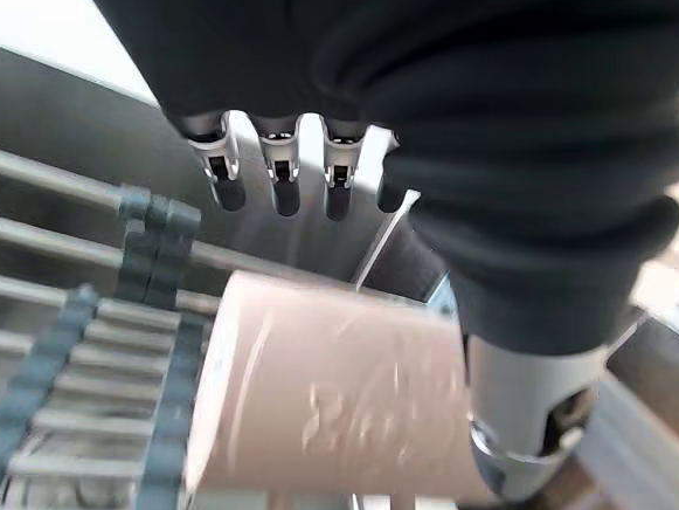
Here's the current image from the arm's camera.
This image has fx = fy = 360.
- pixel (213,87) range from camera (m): 0.078
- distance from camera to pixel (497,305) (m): 0.062
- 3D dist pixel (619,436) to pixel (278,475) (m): 0.157
